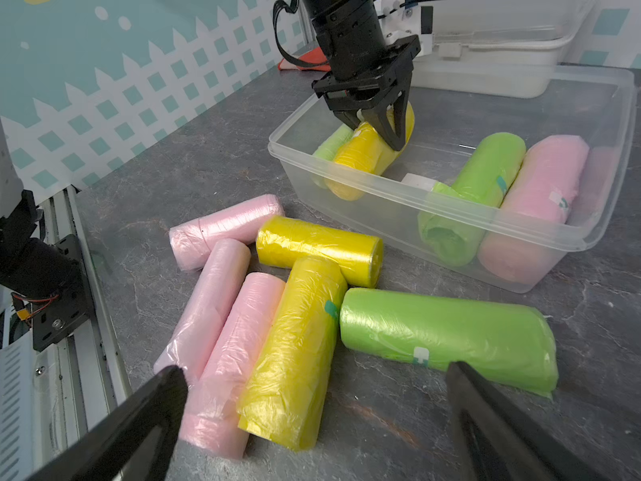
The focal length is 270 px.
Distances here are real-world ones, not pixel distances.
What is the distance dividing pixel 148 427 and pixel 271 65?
2.910 ft

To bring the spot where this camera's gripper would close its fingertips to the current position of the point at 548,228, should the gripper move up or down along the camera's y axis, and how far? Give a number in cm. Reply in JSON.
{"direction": "up", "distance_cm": 5.5}

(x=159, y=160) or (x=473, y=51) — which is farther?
(x=159, y=160)

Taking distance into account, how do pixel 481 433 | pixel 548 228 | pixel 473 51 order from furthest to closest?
1. pixel 473 51
2. pixel 548 228
3. pixel 481 433

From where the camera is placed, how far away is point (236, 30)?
67.4cm

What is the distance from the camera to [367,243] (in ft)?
0.828

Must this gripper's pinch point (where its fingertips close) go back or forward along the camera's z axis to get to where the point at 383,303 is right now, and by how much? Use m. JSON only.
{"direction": "forward", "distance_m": 0.122}

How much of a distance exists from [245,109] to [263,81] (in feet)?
0.404

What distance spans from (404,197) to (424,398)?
5.80 inches

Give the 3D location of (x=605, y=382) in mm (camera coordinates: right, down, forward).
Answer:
(199, 93, 196)

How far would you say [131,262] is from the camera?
0.382 metres

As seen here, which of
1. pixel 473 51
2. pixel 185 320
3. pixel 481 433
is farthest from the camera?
pixel 473 51

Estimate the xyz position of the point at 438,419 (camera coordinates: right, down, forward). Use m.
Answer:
(0.087, 0.123, 0.205)

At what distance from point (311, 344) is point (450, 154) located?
0.298 m

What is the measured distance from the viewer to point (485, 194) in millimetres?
254

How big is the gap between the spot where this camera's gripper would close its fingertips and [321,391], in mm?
126

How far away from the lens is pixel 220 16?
2.093ft

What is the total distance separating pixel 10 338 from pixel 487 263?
57.3cm

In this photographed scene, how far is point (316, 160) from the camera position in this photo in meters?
0.271

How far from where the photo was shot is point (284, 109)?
55.6 cm

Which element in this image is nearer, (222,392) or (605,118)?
(222,392)

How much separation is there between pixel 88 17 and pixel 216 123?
276 millimetres

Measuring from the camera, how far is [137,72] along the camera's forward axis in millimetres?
575

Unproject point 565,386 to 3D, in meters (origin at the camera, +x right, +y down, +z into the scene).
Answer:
(0.175, 0.097, 0.200)

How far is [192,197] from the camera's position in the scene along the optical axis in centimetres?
44.4

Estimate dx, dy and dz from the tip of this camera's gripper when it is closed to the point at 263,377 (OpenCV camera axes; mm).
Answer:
(-40, 44, 100)

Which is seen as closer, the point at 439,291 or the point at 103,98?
the point at 439,291
